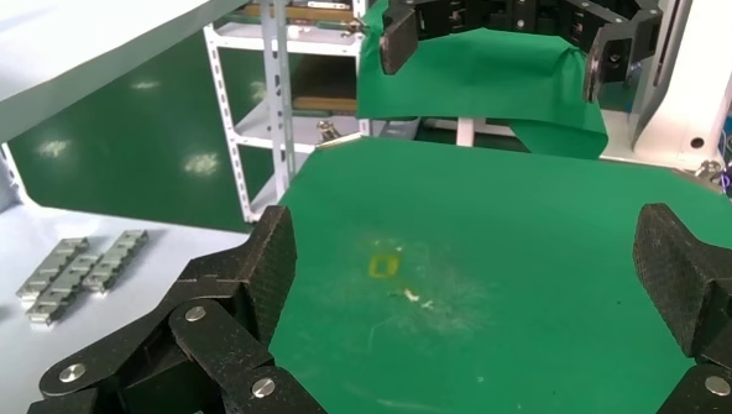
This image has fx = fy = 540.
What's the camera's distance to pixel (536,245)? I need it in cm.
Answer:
61.3
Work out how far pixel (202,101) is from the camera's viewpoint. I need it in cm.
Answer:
269.1
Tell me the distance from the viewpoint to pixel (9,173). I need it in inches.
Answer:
33.6
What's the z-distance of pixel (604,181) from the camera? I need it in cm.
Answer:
72.0
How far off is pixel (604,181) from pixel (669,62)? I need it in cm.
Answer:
115.5
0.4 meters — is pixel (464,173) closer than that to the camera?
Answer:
No
